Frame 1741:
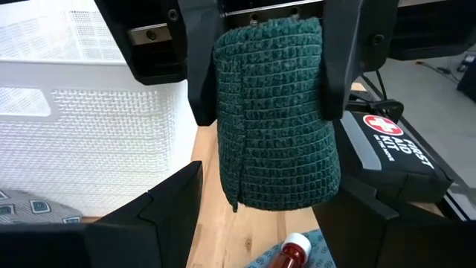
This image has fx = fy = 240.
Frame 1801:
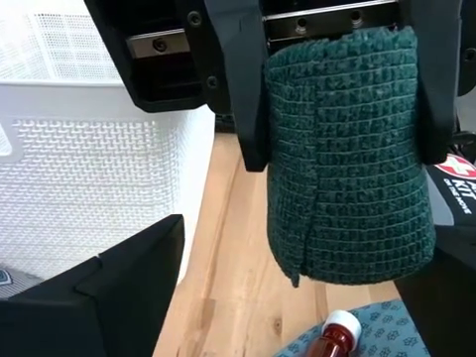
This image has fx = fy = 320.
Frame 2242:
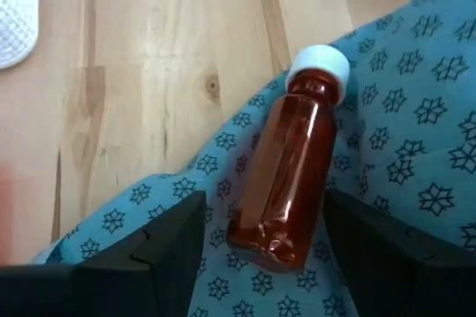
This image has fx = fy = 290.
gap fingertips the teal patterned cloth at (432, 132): 60mm
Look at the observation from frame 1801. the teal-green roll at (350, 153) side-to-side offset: right by 10mm
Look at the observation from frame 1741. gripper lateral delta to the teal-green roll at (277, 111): right by 2mm
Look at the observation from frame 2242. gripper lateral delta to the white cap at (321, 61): right by 25mm
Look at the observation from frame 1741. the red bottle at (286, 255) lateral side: right
